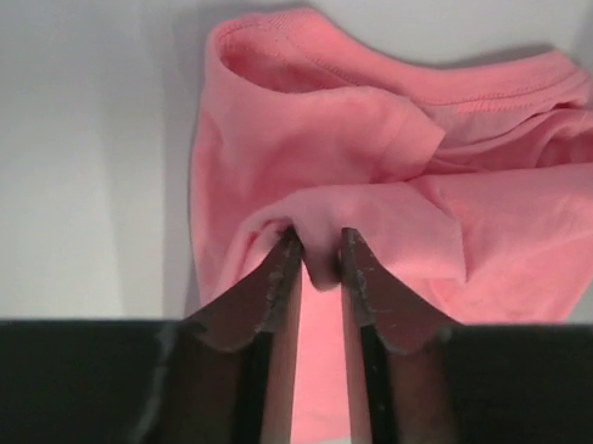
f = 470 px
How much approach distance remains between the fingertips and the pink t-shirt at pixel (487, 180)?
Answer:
I'd say 0.055 m.
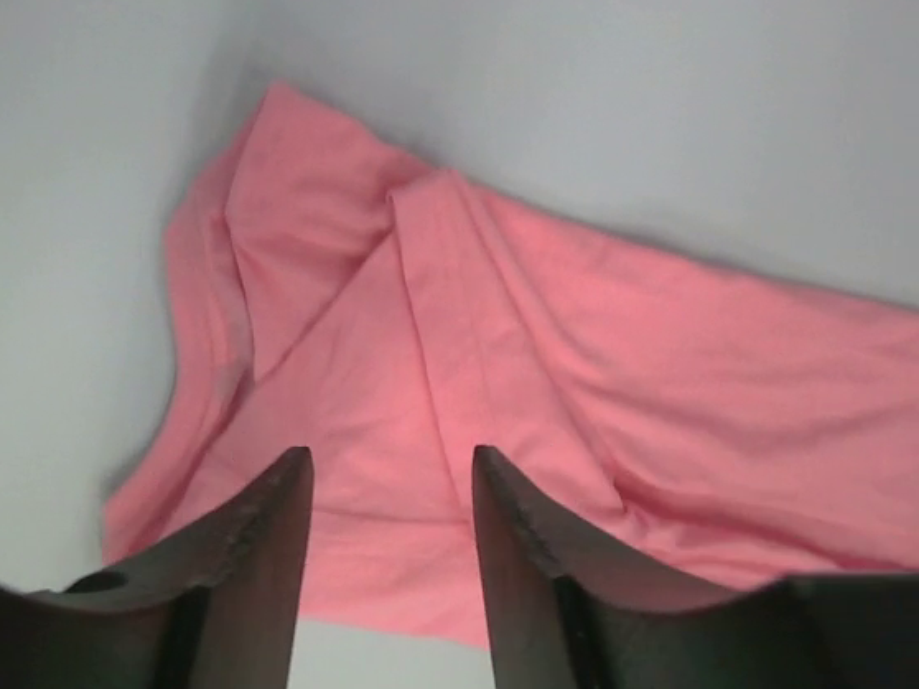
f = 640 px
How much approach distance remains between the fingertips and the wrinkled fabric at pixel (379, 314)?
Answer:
I'd say 0.109 m.
